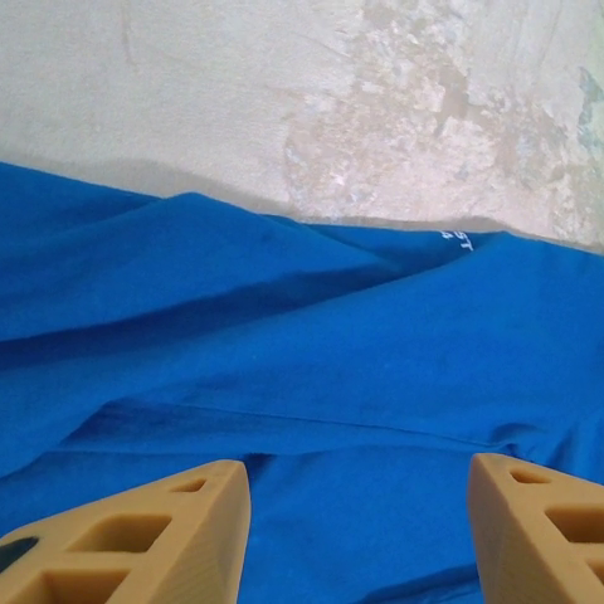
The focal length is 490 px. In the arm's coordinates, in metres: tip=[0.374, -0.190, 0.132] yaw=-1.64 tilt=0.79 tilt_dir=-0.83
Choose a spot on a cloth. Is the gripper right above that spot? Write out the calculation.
Cloth: pixel (144, 339)
Spot straight below the gripper: (193, 411)
Error right in the image ≈ -0.018 m
Error up in the image ≈ 0.026 m
Image right, in the arm's axes = (cos(yaw), sin(yaw)) = (cos(-1.64), sin(-1.64)) = (-0.069, -0.998)
Image up, in the arm's axes = (-sin(yaw), cos(yaw)) = (0.998, -0.069)
Move = error right × image right + error up × image up = -0.018 × (-0.069, -0.998) + 0.026 × (0.998, -0.069) = (0.027, 0.016) m
New position = tip + move = (0.374, -0.190) + (0.027, 0.016) = (0.401, -0.174) m
Distance to move = √(0.027² + 0.016²) = 0.031 m
Lined up (within 0.02 m)? 0.031 ≥ 0.02, so no
